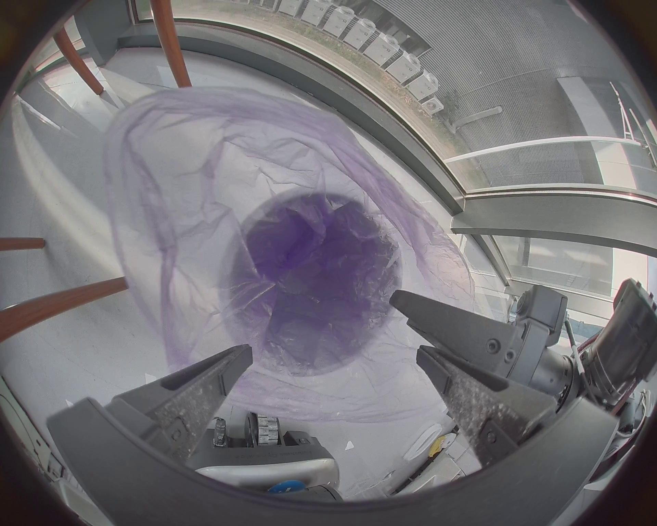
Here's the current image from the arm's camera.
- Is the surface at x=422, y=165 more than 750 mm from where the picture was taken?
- no
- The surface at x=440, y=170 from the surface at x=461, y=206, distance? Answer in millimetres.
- 196 mm
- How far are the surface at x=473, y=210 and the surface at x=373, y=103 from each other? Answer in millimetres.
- 551 mm
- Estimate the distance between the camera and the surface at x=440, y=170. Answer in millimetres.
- 538 mm
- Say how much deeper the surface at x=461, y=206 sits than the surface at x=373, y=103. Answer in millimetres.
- 232 mm
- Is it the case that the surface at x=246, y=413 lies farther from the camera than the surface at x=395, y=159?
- no
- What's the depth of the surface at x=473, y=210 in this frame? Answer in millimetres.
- 577 mm
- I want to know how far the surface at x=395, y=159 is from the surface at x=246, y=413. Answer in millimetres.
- 923 mm
